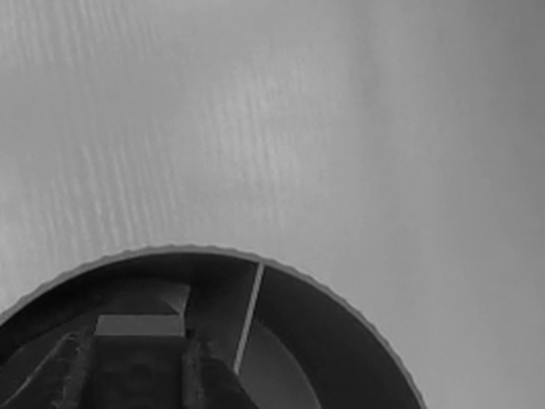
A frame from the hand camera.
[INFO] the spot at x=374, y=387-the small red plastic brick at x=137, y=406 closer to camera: The small red plastic brick at x=137, y=406
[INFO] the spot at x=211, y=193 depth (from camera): 31.2 cm
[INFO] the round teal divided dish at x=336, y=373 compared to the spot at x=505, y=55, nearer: The round teal divided dish at x=336, y=373
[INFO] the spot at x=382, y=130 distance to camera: 34.3 cm
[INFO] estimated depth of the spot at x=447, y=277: 34.3 cm
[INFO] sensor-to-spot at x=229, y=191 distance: 31.4 cm
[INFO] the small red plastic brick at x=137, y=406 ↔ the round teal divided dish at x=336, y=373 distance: 13.2 cm
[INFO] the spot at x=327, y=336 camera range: 24.5 cm
